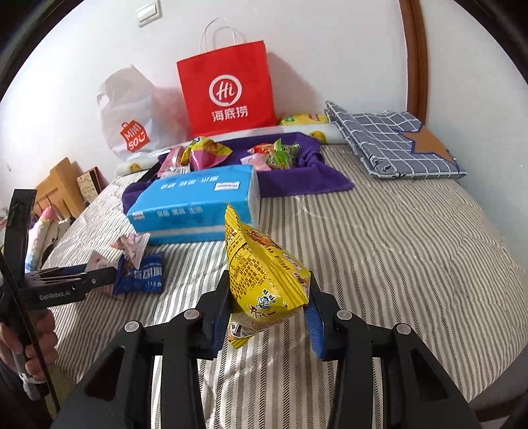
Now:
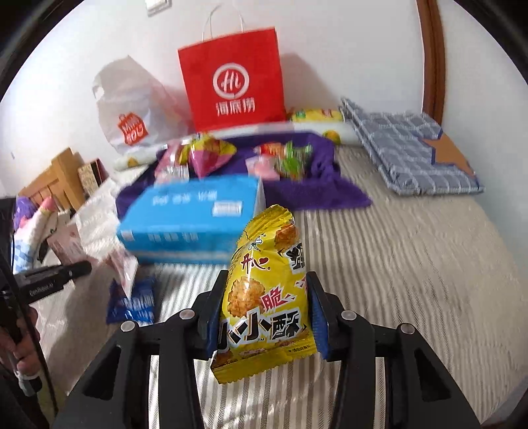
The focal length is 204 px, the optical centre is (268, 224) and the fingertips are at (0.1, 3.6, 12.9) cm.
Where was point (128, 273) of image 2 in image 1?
[138, 248]
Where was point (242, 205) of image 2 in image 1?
[239, 184]
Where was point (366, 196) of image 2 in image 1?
[348, 181]
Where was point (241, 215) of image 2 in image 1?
[238, 190]
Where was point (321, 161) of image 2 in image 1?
[307, 153]
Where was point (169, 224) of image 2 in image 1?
[177, 201]
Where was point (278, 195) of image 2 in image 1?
[269, 181]
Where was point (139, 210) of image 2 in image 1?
[148, 194]
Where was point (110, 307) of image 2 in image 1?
[118, 279]
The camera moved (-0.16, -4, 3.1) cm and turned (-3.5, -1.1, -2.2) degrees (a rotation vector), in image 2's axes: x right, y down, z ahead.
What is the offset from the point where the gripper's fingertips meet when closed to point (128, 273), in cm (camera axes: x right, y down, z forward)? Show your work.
Match in image 1: (138, 248)
Lens distortion: too large to triangulate
Estimated depth ≈ 16.4 cm
Right of the camera ≈ -13.9 cm
Down from the camera ≈ 4.9 cm
Offset = (right, down, depth) - fingertips = (-13.9, 4.9, 16.4) - (0.1, 3.6, 12.9) = (-14.0, 1.3, 3.5) cm
Between the fingers? no
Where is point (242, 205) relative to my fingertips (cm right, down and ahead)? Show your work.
Match in image 1: (239, 184)
Lens distortion: small
Corrected for the turn = (239, 184) rotated by (3.5, 1.1, 2.2) degrees = (244, 170)
Shift in y = 170 - 205 = -35 px
Pixels from centre = 170 - 224 = -54 px
Depth = (focal length * move down - pixels from centre * move ahead) / shift = (204 * (-4) - (-54) * 3.1) / (-35) = (-816 - (-167.4)) / (-35) = -648.6 / (-35) = 18.5 cm
Right of the camera = (x - centre x) * depth / focal length = (242 - 268) * 18.5 / 204 = -2.4 cm
Down from the camera = (y - centre y) * depth / focal length = (205 - 224) * 18.5 / 204 = -1.7 cm
Offset = (right, down, depth) - fingertips = (-2.4, -1.7, 18.5) - (0.1, 3.6, 12.9) = (-2.5, -5.3, 5.6) cm
Between the fingers? no
